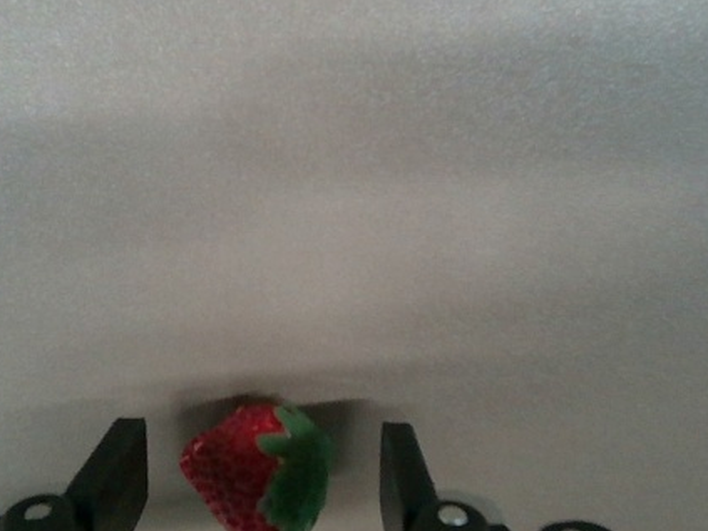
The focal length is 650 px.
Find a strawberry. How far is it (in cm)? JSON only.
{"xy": [258, 466], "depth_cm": 14.7}
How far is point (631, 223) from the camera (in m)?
0.15
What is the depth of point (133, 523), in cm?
15.0
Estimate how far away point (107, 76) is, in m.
0.14
